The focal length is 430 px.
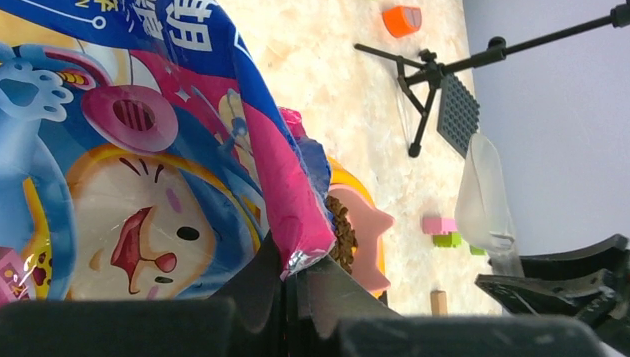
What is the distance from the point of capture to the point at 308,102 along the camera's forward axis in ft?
1.68

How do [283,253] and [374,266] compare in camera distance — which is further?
[374,266]

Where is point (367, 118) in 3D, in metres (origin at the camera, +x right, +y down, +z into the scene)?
(0.071, -0.083, 0.599)

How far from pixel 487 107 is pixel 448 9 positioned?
228 millimetres

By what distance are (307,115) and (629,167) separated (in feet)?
2.03

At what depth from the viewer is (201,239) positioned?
16.1 cm

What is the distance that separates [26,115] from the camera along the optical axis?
163mm

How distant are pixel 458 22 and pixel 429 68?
31.8cm

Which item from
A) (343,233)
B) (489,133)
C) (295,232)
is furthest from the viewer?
(489,133)

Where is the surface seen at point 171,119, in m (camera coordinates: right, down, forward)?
(-0.055, -0.022, 0.161)

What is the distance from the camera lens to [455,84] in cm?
79.9

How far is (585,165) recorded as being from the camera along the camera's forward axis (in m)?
0.82

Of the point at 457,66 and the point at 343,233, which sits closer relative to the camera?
the point at 343,233

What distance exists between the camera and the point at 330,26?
55.9cm

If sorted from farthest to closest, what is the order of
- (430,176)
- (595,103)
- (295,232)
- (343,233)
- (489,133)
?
(489,133) > (595,103) > (430,176) > (343,233) > (295,232)

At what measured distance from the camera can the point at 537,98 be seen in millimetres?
866

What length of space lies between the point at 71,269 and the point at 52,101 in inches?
2.62

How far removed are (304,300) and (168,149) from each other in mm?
104

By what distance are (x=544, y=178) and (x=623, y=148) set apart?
0.14 metres

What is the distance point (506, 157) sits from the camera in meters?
0.91

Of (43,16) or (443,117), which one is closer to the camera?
(43,16)

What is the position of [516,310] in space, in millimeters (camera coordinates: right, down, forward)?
(16, 10, 35)

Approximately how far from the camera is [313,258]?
10.5 centimetres
